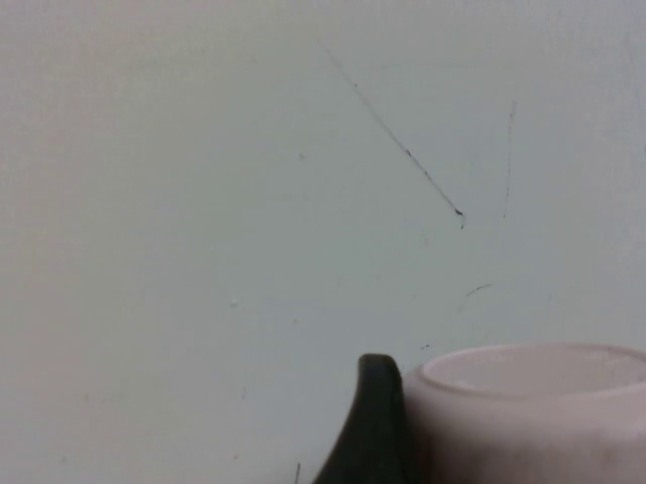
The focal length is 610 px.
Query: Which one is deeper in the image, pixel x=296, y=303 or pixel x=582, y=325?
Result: pixel x=582, y=325
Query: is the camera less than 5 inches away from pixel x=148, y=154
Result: no
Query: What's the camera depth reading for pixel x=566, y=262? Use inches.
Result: 14.2 inches
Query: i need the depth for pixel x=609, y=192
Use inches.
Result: 14.6 inches
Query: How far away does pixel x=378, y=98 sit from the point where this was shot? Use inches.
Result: 10.5 inches
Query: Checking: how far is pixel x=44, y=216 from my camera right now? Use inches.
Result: 7.9 inches
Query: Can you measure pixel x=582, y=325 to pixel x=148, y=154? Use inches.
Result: 11.1 inches
